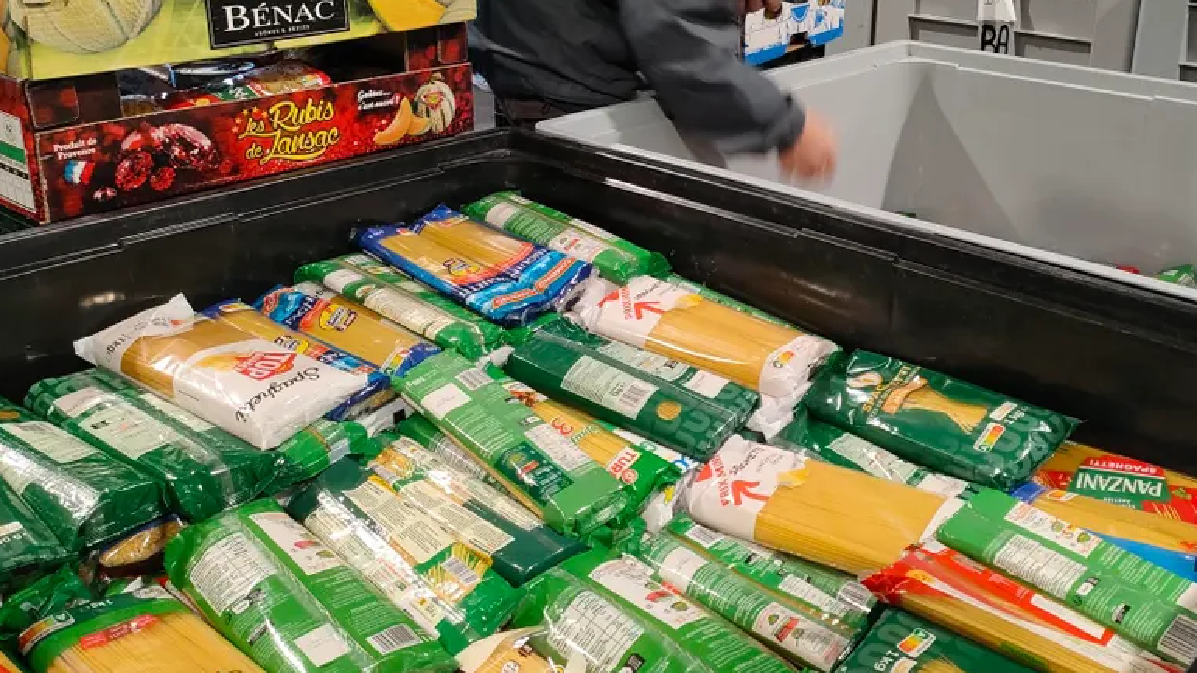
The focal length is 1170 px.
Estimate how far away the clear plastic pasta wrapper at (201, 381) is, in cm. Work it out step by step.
Opposite edges: (74, 343), (364, 384)
Real span ≈ 28.0 cm
Span in the image = √((364 - 74)² + (384 - 343)²) = 293 px
Distance = focal length × real span / span in the image = 1170 × 28.0 / 293 = 111.8 cm
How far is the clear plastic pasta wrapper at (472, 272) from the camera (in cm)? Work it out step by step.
Opposite edges: (361, 230), (559, 308)
Real span ≈ 24.7 cm
Span in the image = √((559 - 361)² + (308 - 230)²) = 213 px
Distance = focal length × real span / span in the image = 1170 × 24.7 / 213 = 135.7 cm
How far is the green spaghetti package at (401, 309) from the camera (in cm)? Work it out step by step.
Opposite edges: (308, 263), (498, 349)
Real span ≈ 23.0 cm
Span in the image = √((498 - 308)² + (349 - 263)²) = 209 px
Distance = focal length × real span / span in the image = 1170 × 23.0 / 209 = 128.8 cm
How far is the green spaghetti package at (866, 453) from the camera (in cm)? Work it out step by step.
Opposite edges: (788, 424), (966, 500)
Real span ≈ 19.2 cm
Span in the image = √((966 - 788)² + (500 - 424)²) = 194 px
Distance = focal length × real span / span in the image = 1170 × 19.2 / 194 = 115.8 cm
